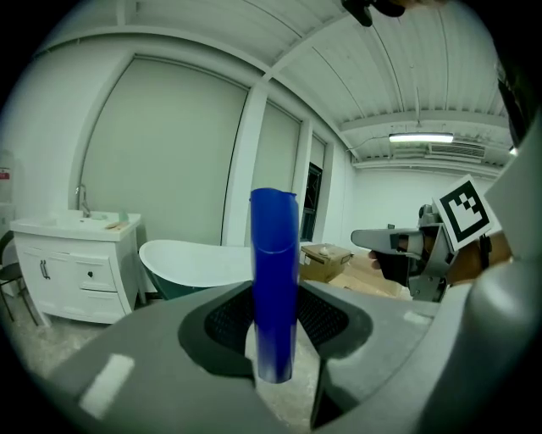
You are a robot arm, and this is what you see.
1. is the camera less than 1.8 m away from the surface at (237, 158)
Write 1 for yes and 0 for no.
1
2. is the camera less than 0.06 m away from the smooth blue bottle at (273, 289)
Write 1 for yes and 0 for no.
0
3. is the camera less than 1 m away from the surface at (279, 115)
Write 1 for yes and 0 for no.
0
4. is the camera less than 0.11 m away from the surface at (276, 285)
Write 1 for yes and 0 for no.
1
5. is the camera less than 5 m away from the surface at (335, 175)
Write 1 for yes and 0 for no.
1
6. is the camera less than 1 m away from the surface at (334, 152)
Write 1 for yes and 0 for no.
0
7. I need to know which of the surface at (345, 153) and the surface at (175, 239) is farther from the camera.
the surface at (345, 153)
